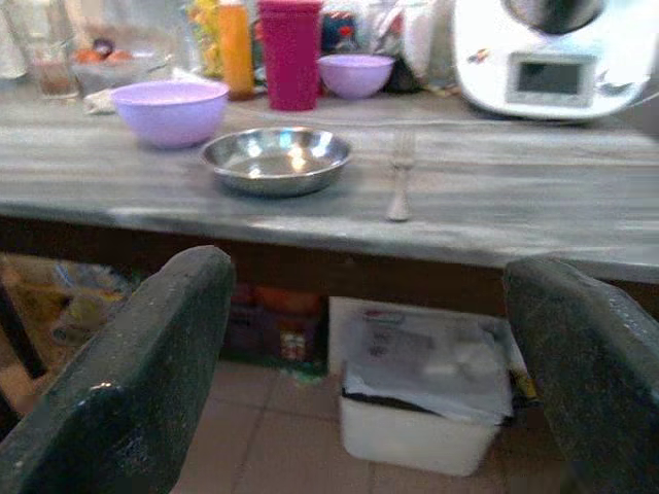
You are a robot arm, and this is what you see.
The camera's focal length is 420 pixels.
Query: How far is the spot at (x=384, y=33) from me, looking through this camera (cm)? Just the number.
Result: 82.8
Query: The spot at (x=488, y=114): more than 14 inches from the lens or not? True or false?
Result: true
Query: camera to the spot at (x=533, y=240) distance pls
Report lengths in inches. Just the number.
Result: 12.9
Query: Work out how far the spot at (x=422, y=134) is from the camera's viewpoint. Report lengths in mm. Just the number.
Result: 566
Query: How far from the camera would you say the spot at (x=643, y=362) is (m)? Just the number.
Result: 0.060
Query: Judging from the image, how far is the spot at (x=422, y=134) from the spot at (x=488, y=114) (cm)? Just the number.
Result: 17.2
